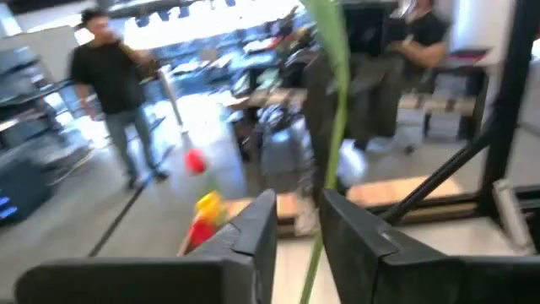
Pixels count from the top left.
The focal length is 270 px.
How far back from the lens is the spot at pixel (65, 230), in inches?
roughly 96 inches
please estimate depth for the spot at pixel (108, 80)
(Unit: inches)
roughly 89 inches
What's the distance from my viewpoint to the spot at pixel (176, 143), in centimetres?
roughly 375 centimetres
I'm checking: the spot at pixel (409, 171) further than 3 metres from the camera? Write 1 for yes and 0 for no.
0
